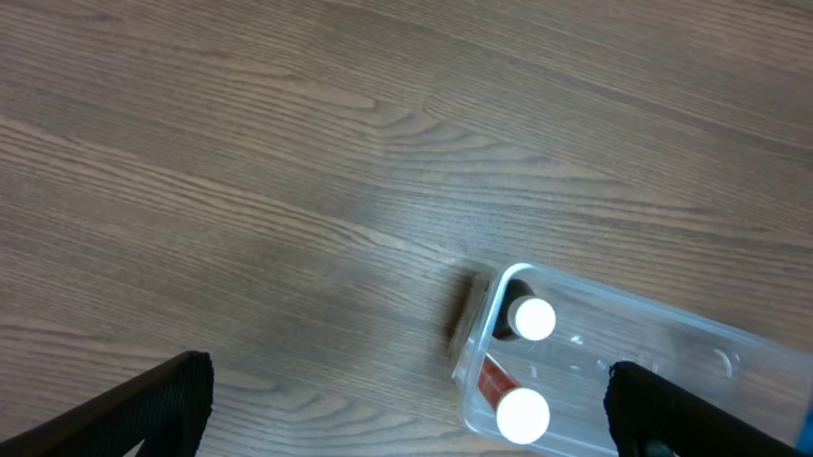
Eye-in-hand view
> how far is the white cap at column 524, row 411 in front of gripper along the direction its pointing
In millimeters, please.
114
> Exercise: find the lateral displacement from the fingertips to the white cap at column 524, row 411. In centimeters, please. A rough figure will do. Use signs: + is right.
+7
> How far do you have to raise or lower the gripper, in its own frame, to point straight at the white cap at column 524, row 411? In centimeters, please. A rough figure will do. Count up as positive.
-15
